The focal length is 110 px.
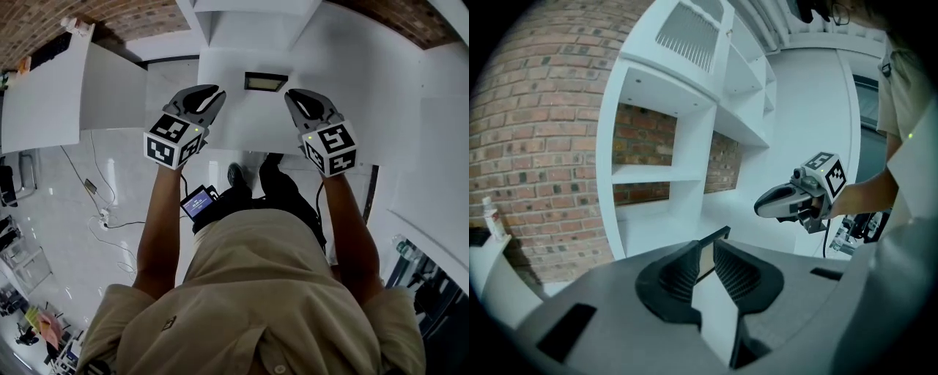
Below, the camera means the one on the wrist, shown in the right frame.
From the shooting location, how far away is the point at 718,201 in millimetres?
890

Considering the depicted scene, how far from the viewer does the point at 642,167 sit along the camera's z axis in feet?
1.246

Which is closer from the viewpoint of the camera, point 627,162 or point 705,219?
point 627,162

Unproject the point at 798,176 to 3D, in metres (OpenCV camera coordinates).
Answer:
(0.205, -0.024, 0.201)

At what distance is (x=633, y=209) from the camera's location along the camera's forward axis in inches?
17.71

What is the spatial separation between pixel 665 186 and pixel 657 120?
365 mm

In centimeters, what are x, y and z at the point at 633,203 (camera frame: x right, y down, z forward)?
(-37.2, 8.6, 52.0)

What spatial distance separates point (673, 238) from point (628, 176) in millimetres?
298

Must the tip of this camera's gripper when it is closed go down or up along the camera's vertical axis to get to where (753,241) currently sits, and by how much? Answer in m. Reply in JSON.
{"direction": "down", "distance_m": 0.206}

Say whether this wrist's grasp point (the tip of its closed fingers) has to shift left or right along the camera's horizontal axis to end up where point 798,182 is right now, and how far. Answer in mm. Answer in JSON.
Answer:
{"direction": "right", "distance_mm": 196}

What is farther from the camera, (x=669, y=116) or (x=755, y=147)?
(x=755, y=147)

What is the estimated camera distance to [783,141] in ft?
2.421

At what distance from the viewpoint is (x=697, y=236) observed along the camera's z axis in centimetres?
44.9

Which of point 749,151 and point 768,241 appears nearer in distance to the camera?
point 768,241

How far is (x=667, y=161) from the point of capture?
599 mm

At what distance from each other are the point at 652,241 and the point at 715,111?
50.6 cm

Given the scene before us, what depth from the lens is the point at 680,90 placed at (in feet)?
0.785

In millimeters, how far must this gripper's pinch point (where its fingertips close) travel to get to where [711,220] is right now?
502

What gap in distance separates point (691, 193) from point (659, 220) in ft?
0.740

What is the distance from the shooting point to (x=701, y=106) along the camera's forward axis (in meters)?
0.333

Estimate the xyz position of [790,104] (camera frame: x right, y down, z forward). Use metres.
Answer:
(0.719, -0.694, 0.655)

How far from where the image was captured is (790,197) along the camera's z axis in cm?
18.0

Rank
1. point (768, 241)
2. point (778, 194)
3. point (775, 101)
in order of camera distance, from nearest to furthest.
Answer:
point (778, 194), point (768, 241), point (775, 101)

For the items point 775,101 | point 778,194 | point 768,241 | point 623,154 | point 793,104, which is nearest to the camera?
point 778,194

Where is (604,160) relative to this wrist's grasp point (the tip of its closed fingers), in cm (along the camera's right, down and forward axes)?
(-20.5, -10.5, 5.9)

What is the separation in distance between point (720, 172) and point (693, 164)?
0.610m

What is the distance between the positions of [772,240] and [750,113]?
77.1cm
